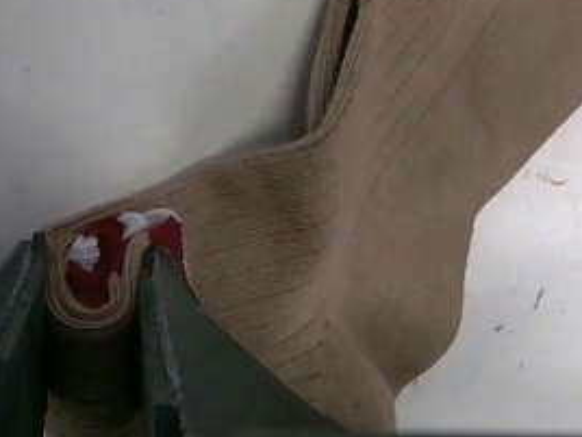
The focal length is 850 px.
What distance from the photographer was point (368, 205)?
0.198 metres

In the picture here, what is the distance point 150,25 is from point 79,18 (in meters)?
0.014

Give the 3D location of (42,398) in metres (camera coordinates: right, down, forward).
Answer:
(-0.024, 0.017, 0.080)

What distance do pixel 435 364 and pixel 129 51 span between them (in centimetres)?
13.4

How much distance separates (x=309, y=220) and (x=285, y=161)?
17 mm

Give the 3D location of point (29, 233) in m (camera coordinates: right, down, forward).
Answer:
(-0.047, 0.003, 0.148)

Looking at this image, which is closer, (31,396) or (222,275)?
(31,396)

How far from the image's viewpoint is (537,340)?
26.8 cm

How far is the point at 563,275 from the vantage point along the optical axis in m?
0.263

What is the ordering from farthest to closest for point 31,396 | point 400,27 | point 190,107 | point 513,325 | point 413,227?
1. point 513,325
2. point 413,227
3. point 400,27
4. point 190,107
5. point 31,396

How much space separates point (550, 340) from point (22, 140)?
0.610 feet

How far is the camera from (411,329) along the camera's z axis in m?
0.219

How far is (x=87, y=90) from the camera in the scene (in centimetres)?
14.5

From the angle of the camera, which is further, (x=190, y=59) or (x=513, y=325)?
(x=513, y=325)

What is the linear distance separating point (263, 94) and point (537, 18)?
75 mm

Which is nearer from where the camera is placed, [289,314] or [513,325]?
[289,314]

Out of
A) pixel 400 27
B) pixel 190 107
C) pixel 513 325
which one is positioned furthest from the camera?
pixel 513 325

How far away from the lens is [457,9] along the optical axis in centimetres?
19.0

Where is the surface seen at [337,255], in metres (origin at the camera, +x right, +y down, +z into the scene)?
(0.010, 0.008, 0.196)

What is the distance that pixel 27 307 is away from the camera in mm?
107

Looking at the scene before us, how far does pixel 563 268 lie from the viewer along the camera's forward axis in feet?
0.857

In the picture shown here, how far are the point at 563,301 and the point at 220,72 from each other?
15.0 cm

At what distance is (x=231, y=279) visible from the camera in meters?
0.177
